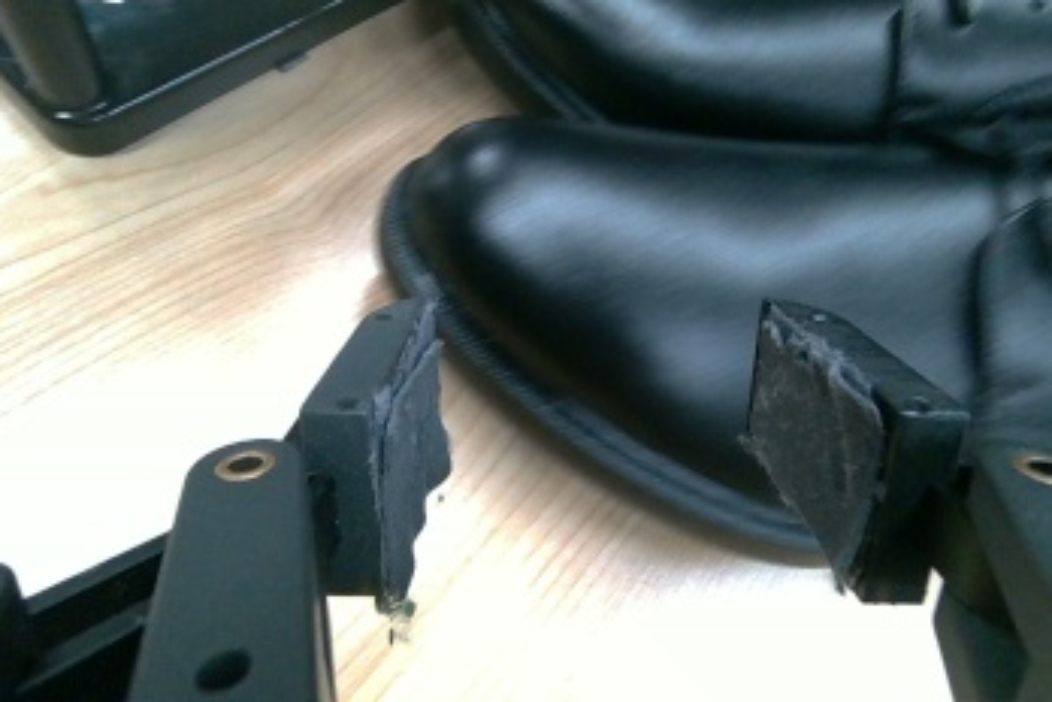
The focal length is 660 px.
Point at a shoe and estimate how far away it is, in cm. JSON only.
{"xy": [597, 240], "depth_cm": 15.9}
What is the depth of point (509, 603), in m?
0.168
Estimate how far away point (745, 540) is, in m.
0.171
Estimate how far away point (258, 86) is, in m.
0.201
